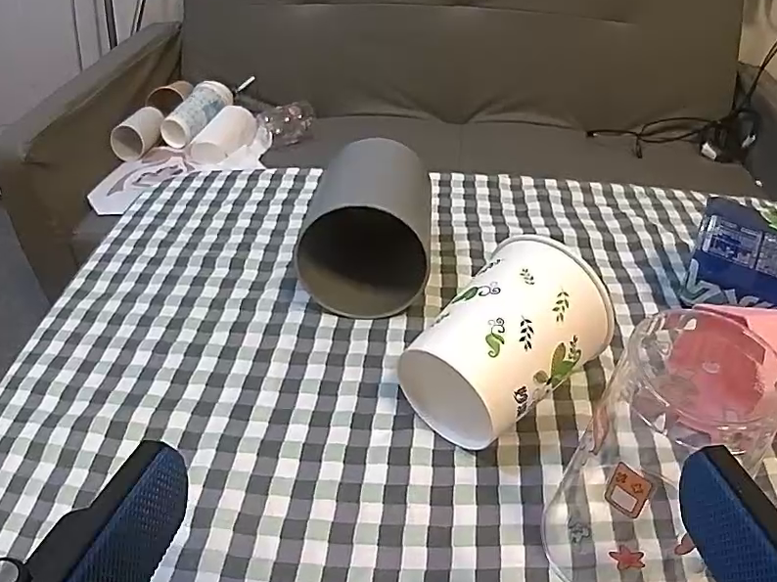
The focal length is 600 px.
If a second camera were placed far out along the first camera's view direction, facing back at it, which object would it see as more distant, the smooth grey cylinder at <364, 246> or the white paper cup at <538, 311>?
the white paper cup
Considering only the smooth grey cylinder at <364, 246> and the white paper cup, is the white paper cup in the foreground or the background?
the foreground
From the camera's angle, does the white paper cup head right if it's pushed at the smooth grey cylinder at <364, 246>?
no
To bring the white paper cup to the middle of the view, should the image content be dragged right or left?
left
